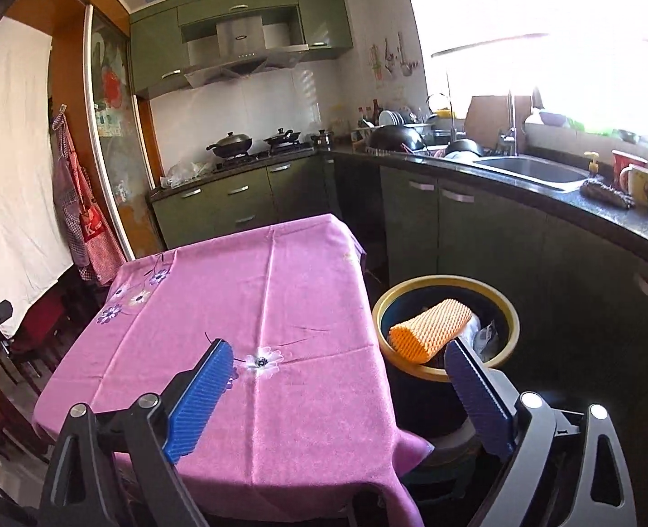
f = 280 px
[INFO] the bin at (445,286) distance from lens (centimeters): 47.2
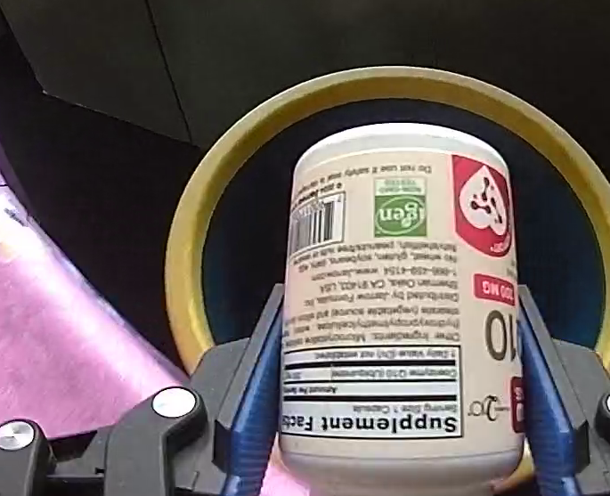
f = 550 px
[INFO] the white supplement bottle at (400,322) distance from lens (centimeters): 8.0
